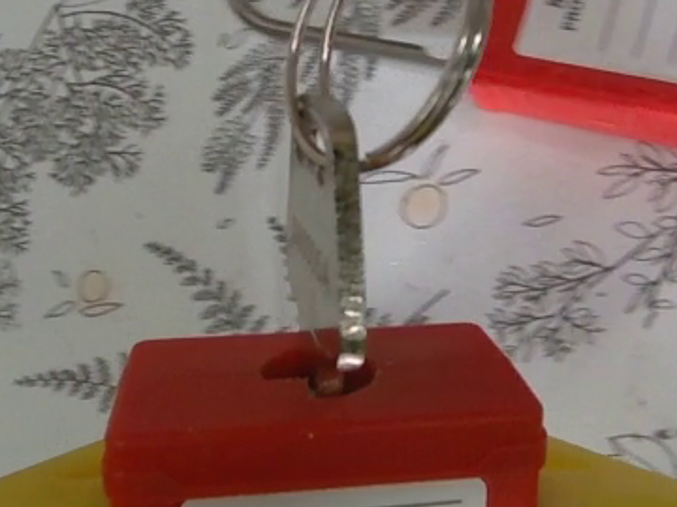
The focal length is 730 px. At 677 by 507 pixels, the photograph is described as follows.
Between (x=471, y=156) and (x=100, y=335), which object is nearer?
(x=471, y=156)

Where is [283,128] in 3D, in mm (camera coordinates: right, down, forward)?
(-11, -25, 147)

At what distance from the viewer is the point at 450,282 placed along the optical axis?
0.14 metres

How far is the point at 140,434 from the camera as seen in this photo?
0.200 ft

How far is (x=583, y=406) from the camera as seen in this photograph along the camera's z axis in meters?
0.13

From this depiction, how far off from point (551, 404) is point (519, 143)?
46 millimetres

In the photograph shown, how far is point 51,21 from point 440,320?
4.49 inches

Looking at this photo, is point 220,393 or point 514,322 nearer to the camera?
point 220,393

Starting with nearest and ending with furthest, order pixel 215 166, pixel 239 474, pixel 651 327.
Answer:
pixel 239 474 → pixel 651 327 → pixel 215 166

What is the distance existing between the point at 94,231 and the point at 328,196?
10.7cm

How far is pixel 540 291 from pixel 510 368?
63 mm

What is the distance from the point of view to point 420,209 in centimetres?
13.7

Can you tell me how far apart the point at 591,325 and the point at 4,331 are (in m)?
0.12

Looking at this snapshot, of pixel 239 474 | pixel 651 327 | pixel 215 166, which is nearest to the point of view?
pixel 239 474

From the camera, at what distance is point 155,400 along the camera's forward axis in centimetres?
6.6

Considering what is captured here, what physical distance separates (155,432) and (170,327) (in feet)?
0.30

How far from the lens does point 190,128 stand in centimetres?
15.3

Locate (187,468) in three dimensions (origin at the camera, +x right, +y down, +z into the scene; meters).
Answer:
(-0.013, 0.018, 0.061)

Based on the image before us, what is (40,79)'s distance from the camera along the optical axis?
0.17 meters

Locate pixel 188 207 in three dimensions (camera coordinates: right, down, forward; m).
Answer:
(-0.031, -0.010, 0.152)

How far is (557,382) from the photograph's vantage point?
0.420ft

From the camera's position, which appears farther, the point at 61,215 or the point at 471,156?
the point at 61,215

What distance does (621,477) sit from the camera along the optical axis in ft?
0.26
